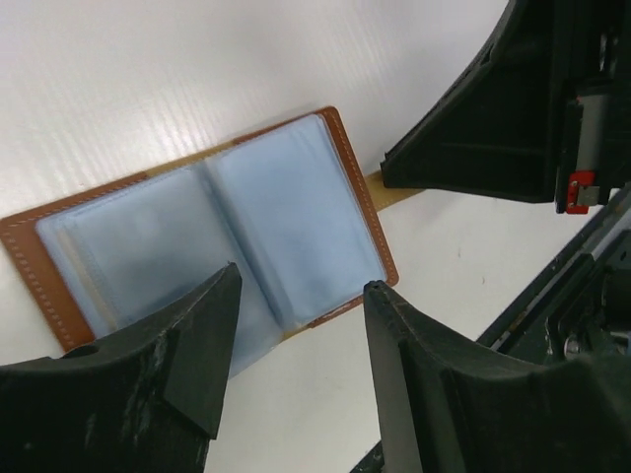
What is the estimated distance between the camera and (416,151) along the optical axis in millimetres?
187

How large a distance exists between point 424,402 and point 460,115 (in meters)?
0.133

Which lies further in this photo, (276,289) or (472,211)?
(472,211)

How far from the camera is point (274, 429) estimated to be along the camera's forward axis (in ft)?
0.657

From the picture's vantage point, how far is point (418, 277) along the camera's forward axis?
0.258 metres

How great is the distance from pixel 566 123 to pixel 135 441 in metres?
0.159

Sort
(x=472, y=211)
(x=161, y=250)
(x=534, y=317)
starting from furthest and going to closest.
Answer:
1. (x=534, y=317)
2. (x=472, y=211)
3. (x=161, y=250)

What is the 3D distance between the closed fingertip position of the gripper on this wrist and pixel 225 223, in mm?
52

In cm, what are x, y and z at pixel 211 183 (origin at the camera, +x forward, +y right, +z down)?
(17.2, -4.8, -2.6)

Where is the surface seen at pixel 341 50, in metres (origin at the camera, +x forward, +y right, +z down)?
(0.225, 0.014, -0.112)

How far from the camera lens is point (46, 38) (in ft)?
0.491

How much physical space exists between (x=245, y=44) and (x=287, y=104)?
0.036 m

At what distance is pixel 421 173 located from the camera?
193mm

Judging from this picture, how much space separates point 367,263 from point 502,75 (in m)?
0.104

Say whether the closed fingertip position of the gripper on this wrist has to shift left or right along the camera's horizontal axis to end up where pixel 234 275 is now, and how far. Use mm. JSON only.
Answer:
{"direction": "left", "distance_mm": 28}

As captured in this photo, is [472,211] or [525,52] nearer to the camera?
[525,52]

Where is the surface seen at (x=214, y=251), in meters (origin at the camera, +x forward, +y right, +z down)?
(0.173, -0.046, 0.005)

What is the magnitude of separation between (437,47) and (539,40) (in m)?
0.151

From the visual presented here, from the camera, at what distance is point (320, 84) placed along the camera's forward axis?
21.7 cm

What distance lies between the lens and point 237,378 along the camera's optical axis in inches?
7.46

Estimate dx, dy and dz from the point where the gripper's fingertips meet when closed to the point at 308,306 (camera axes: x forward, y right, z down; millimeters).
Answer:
(48, 1, 15)

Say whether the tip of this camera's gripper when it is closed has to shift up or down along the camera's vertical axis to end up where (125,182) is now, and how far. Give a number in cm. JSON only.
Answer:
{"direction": "up", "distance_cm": 4.4}

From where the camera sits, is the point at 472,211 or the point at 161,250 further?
the point at 472,211

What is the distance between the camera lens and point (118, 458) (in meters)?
0.067

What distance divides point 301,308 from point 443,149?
0.103 meters

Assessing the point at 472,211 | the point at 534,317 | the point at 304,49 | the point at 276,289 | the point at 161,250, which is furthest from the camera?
the point at 534,317

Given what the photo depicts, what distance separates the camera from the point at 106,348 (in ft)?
0.268
